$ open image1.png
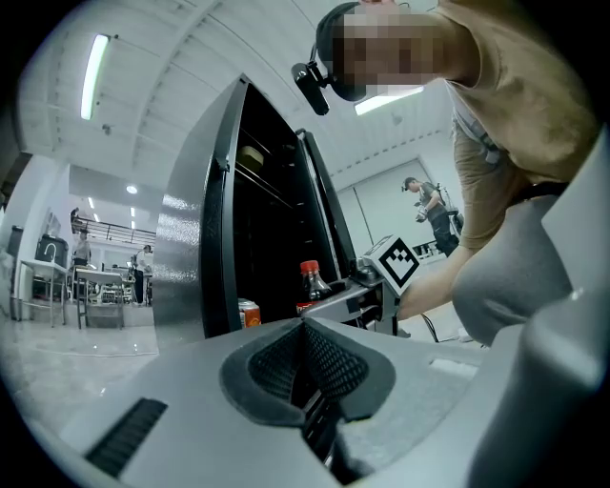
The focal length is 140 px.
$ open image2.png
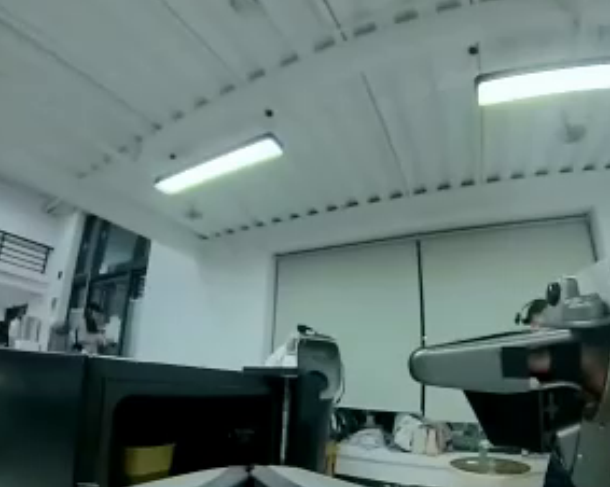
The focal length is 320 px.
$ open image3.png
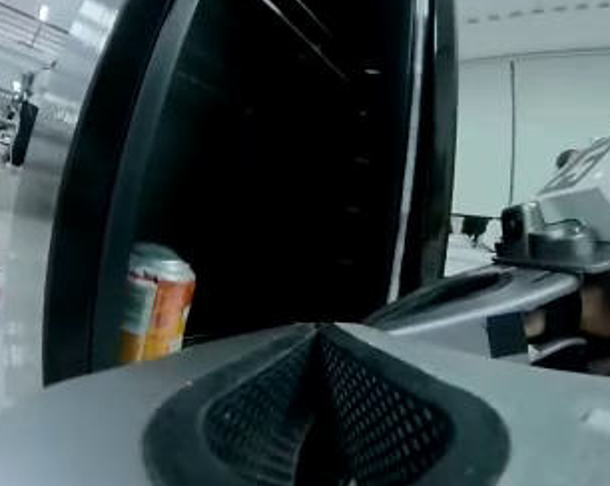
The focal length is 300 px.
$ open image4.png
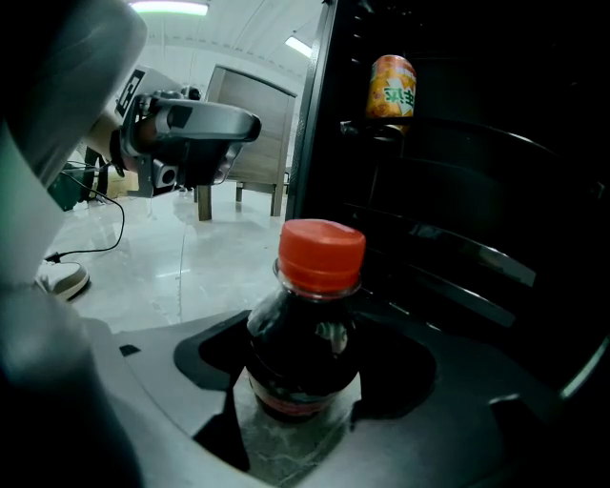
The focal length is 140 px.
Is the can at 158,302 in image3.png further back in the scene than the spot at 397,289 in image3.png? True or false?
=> False.
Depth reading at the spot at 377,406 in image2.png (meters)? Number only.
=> 2.99
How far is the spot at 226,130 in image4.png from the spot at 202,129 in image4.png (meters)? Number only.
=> 0.02
